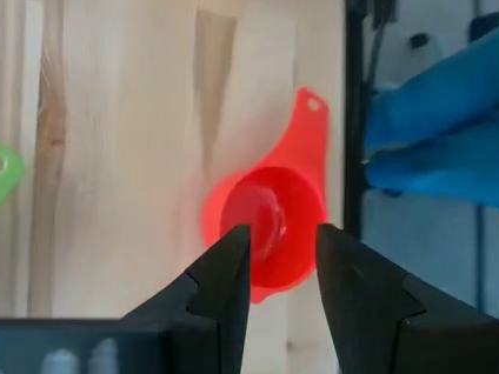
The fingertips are 16.1 cm off the table.
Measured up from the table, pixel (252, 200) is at 2.0 cm.
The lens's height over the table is 25.4 cm.
